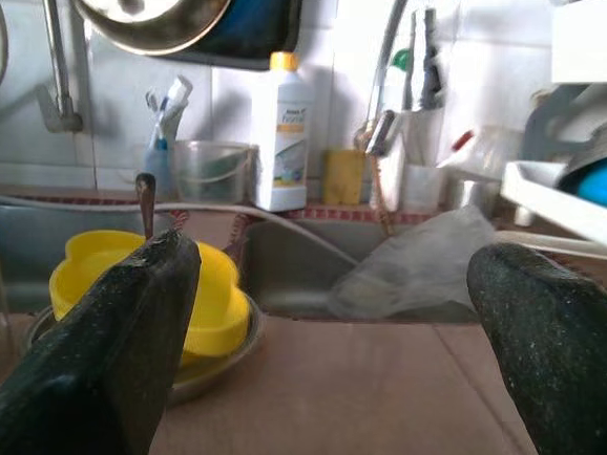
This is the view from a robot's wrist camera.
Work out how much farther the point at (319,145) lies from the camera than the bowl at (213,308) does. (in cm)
42.8 centimetres.
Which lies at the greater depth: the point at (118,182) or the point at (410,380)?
The point at (118,182).
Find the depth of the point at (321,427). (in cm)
23.4 centimetres.
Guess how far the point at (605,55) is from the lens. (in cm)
48.7 centimetres.
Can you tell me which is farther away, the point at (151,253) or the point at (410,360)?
The point at (410,360).
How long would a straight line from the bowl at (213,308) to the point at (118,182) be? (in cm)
50.3 centimetres.
